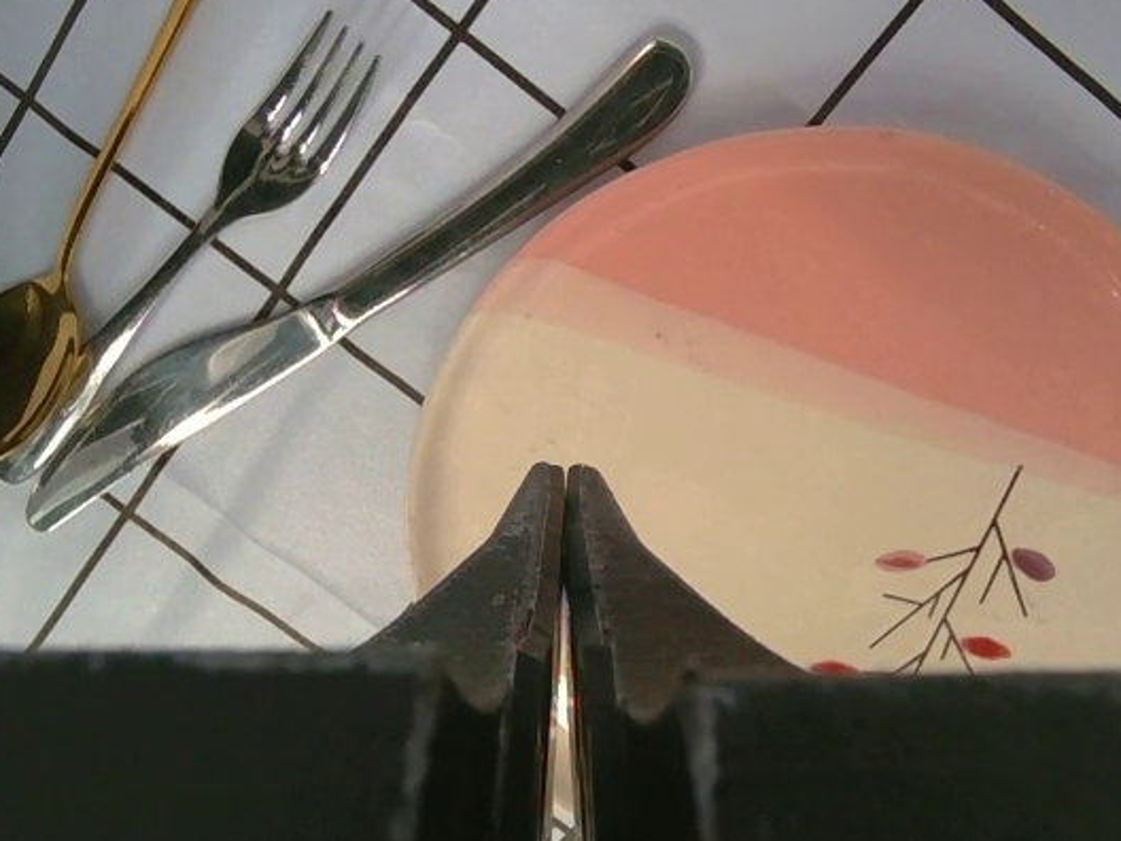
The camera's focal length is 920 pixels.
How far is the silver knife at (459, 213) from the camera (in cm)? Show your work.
Real span ≈ 21.7 cm
Edges: (37, 487), (691, 63)
Span in the image = sqrt((691 - 37)^2 + (487 - 63)^2) = 779 px
Distance = focal length * real span / span in the image = 920 * 21.7 / 779 = 25.6 cm
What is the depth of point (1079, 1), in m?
0.21
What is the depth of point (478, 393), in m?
0.24
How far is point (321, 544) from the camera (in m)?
0.26
